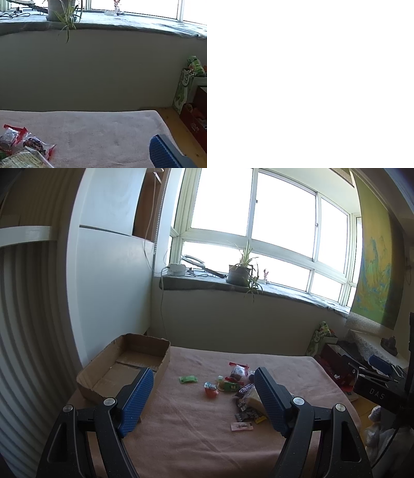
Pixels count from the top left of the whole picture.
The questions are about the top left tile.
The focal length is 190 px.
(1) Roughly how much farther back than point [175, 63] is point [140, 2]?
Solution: 0.59 m.
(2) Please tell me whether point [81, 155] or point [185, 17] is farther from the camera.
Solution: Point [185, 17].
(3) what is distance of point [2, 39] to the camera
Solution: 0.79 m.
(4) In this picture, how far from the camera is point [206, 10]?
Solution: 1.72 m.
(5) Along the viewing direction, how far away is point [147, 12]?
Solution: 1.65 m.
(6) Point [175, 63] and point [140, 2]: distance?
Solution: 0.85 m.
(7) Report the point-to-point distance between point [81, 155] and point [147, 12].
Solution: 1.55 m.
